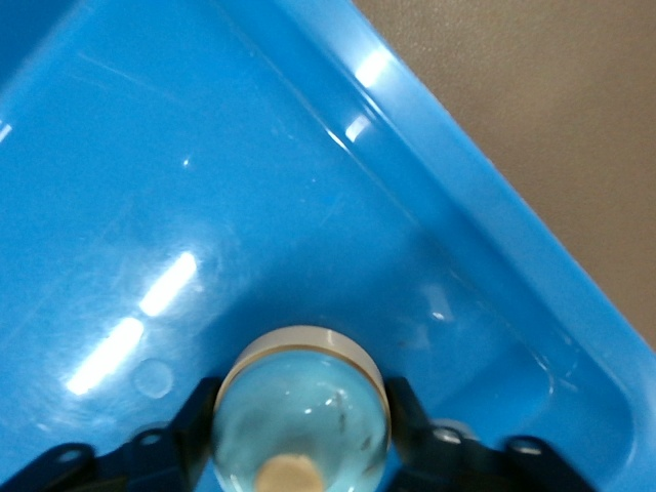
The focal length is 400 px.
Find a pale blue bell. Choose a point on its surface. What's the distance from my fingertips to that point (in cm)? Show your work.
Where the fingertips would meet: pixel (304, 392), depth ≈ 16.4 cm
Pale blue bell: pixel (299, 405), depth ≈ 11.7 cm
Ahead = object depth - fingertip depth = 11.7 - 16.4 = -4.7 cm
Right of the fingertips ≈ 0.2 cm
Down from the fingertips ≈ -1.3 cm
Straight-line distance = √(ahead² + right² + down²) = √((-4.7)² + 0.2² + (-1.3)²) = 4.9 cm
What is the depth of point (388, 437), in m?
0.13
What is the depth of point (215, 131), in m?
0.14
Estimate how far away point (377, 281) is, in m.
0.14
